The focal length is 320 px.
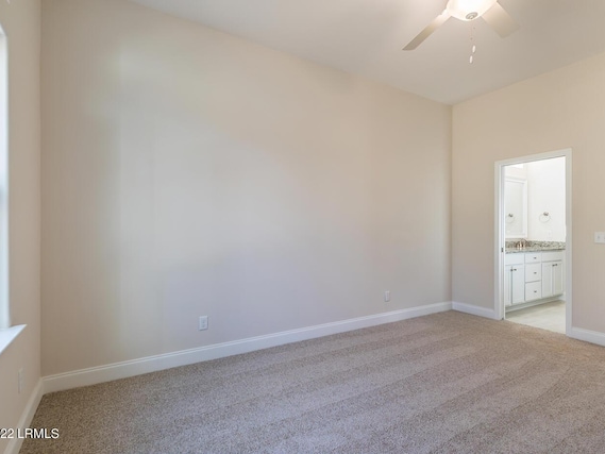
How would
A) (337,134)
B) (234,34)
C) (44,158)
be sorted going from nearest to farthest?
(44,158) → (234,34) → (337,134)

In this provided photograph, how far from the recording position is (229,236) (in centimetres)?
298

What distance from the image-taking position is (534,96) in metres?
3.67

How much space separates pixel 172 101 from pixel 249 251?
4.78ft

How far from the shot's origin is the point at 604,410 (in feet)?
6.56

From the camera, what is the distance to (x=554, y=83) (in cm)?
349

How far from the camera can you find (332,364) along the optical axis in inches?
109

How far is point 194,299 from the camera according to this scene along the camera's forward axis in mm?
2824

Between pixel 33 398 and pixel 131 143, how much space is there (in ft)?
6.08

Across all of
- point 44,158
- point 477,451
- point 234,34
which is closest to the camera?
point 477,451

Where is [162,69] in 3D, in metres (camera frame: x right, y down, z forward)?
(-1.16, -1.30, 2.70)

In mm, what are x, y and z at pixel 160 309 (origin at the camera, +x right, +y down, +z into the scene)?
(-1174, 688, 2697)

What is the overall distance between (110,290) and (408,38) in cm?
337

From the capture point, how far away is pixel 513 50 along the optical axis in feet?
10.2

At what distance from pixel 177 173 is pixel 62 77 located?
0.99 meters

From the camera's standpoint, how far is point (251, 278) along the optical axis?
3094 mm

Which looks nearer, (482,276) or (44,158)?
(44,158)

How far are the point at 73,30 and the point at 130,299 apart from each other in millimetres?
2042

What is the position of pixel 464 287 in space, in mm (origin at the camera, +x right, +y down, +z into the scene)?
(2296, 861, 4447)

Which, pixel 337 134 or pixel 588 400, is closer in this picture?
pixel 588 400

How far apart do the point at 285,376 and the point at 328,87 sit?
2.94 metres

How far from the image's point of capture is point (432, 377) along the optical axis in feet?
8.16

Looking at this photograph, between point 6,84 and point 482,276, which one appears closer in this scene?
point 6,84
